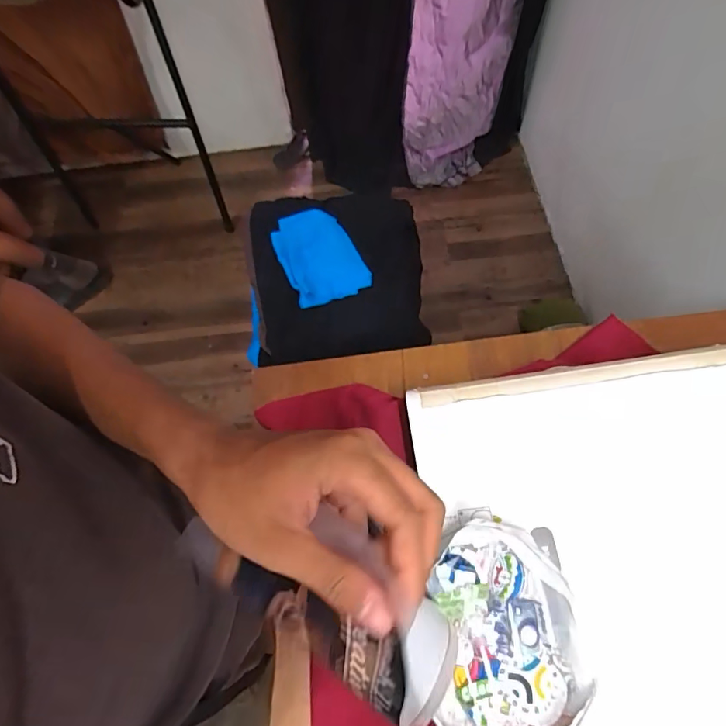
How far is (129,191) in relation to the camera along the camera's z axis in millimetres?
1960

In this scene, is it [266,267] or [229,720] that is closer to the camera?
[229,720]

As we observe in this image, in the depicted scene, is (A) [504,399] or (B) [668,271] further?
(B) [668,271]

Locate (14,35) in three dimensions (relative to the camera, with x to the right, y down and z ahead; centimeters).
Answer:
(-98.6, -92.7, 134.8)

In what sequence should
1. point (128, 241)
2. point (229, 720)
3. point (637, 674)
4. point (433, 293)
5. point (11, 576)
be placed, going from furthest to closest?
point (128, 241) > point (433, 293) > point (229, 720) > point (637, 674) > point (11, 576)

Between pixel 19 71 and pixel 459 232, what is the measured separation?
4.941ft

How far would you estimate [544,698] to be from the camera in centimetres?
44.7

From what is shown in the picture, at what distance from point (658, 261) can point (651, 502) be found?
1.790 meters

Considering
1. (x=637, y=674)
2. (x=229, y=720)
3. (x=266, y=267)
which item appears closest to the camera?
(x=637, y=674)

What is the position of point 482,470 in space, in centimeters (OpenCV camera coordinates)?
(14.3, 12.9, 57.2)

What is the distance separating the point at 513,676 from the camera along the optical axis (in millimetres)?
454

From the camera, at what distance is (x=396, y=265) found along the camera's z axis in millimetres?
1118

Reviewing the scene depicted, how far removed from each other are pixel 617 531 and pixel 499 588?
15.9 cm

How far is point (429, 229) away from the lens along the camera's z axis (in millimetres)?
1839

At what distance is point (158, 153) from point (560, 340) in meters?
1.769

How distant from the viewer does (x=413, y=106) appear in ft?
6.088

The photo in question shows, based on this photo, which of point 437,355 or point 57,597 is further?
point 437,355

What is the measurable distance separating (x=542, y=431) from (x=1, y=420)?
0.522m

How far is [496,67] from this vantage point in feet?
5.913

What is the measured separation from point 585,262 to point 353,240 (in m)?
1.451

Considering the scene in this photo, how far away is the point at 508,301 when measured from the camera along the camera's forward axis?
173.3 centimetres

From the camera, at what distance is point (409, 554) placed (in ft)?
0.687

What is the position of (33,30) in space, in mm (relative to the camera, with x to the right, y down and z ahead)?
(-932, -941, 1350)
